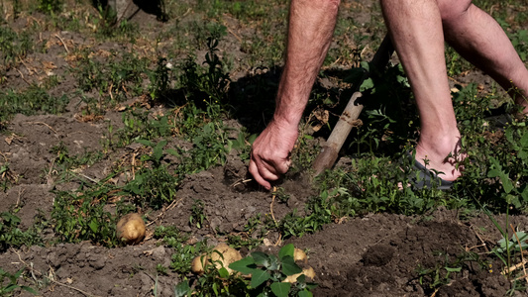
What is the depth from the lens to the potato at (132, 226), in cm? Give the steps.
Edges: (131, 212), (131, 244)
Actual span across the view ≈ 15.4 cm
Span in the image = 244 - 212 = 32 px
Focal length ≈ 600 px
Depth = focal length * actual span / span in the image = 600 * 15.4 / 32 = 288.8 cm
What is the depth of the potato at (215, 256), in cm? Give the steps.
Edges: (194, 258), (241, 258)
Actual span across the view ≈ 21.2 cm
Span in the image = 241 - 194 = 47 px
Depth = focal length * actual span / span in the image = 600 * 21.2 / 47 = 270.6 cm
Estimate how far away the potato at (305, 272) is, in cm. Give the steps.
Edges: (282, 281), (314, 271)
Actual span across the view ≈ 14.4 cm
Span in the image = sqrt((314 - 282)^2 + (281 - 271)^2) = 34 px
Depth = focal length * actual span / span in the image = 600 * 14.4 / 34 = 254.1 cm
